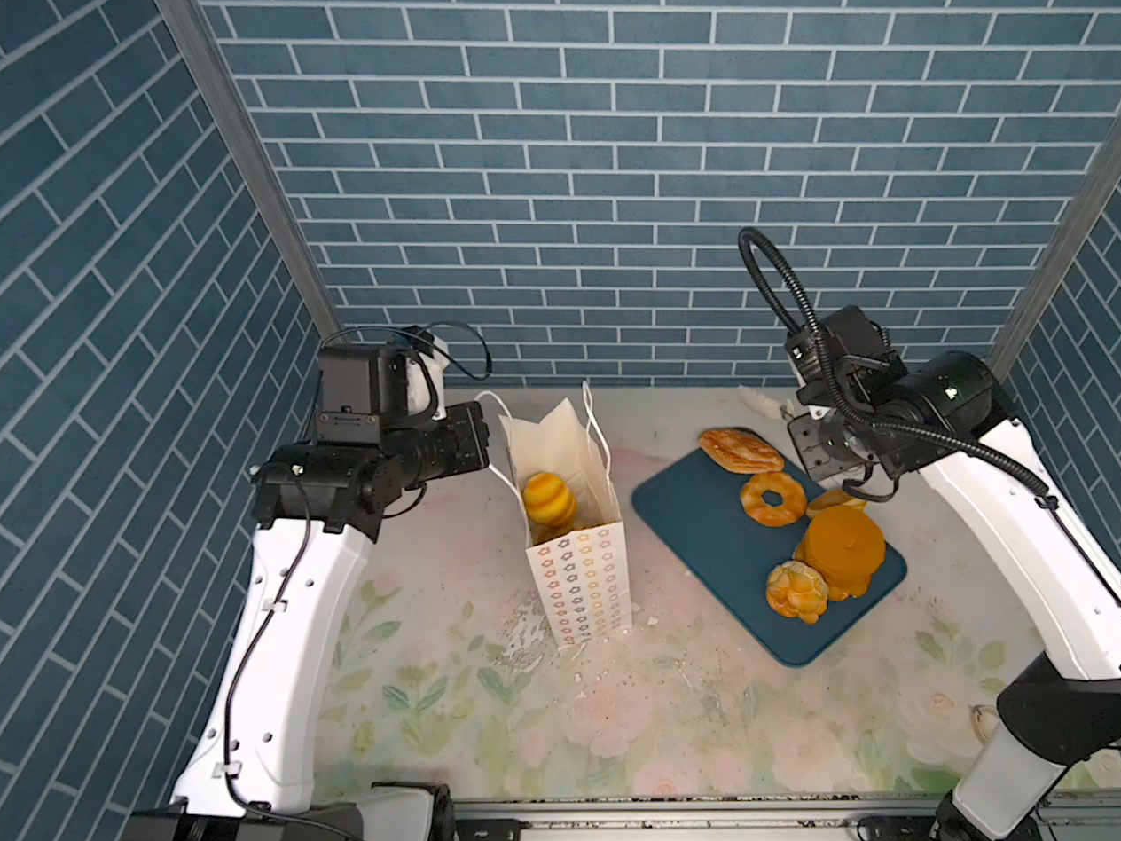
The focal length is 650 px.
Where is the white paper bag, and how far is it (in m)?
(574, 535), 0.729 m
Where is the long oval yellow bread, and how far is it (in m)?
(550, 506), 0.897 m
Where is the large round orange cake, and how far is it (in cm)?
(846, 545), 92.3 cm
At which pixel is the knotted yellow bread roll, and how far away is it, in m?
(796, 589), 0.893 m
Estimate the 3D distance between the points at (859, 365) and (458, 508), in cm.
76.8
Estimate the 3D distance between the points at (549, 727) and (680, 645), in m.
0.207
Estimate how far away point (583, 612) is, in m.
0.835
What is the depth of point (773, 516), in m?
1.029
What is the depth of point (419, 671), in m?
0.902
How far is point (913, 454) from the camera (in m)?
0.476
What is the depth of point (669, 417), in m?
1.128
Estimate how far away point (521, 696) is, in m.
0.876
